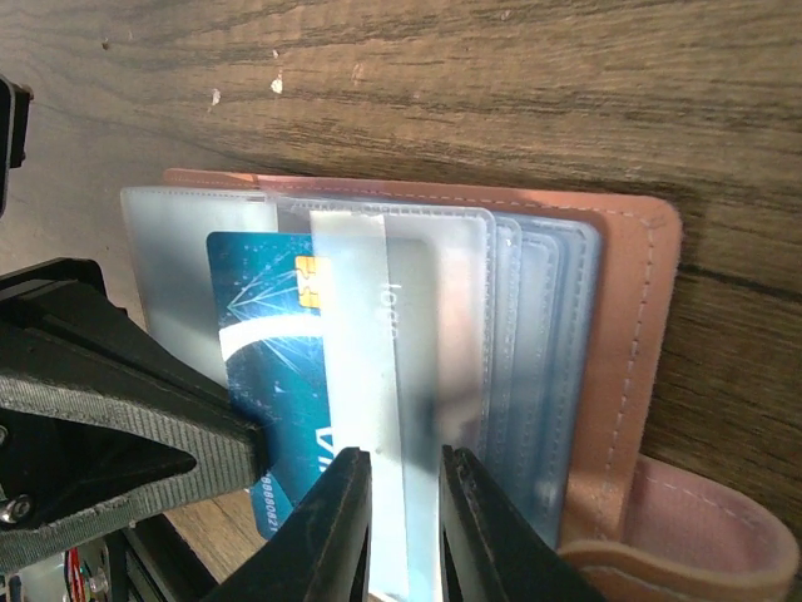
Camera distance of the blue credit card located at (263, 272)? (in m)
0.104
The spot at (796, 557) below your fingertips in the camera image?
yes
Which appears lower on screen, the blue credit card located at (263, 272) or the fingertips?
the fingertips
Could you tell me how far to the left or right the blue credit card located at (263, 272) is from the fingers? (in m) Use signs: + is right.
-0.031
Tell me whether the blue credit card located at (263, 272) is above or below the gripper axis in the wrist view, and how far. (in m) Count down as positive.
-0.033
